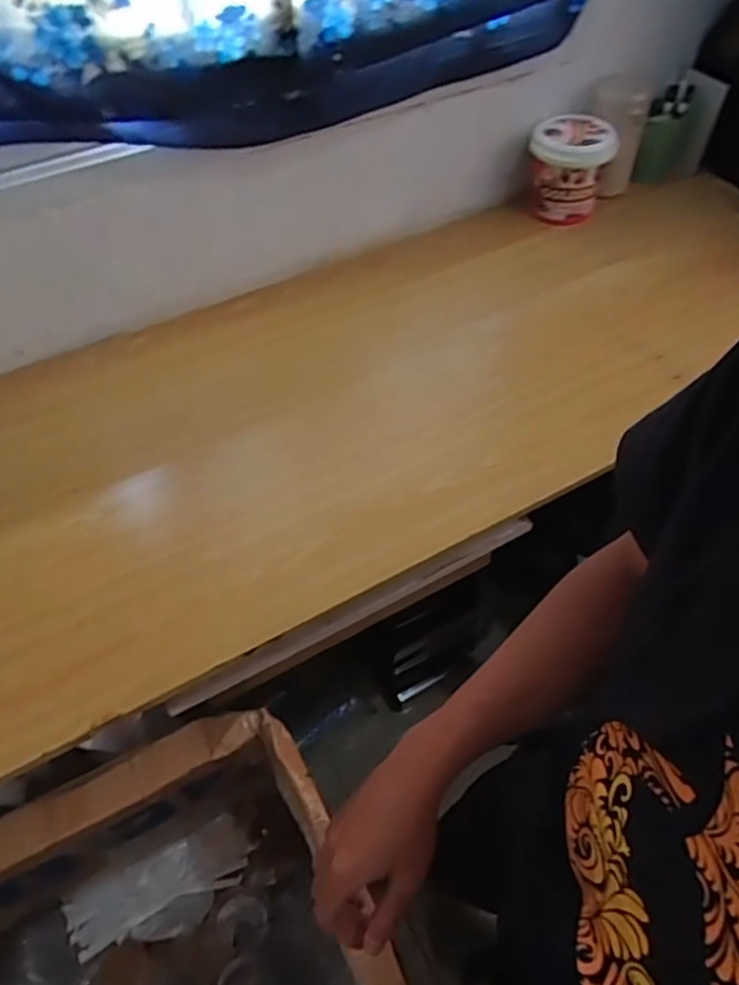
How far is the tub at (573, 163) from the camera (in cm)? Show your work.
Edge pixels: (573, 113), (573, 225)
Physical size ≈ 18.4 cm
Apparent size = 225 - 113 = 112 px
Focal length ≈ 650 px
Distance from the camera = focal length * physical size / apparent size = 650 * 18.4 / 112 = 106.8 cm
